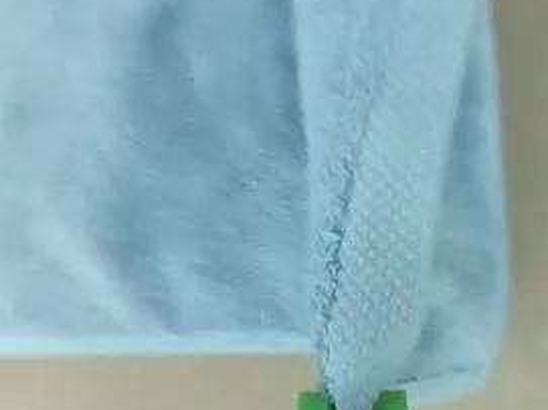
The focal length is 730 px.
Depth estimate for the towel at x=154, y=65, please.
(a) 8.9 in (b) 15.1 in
a
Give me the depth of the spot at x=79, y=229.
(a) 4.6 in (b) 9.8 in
b
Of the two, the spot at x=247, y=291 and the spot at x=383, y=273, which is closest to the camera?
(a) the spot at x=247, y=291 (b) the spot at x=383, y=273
b
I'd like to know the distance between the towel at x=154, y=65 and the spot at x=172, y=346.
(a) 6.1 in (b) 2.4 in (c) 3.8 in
c
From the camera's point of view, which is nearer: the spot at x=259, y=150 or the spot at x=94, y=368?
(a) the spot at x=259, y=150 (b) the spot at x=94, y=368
a
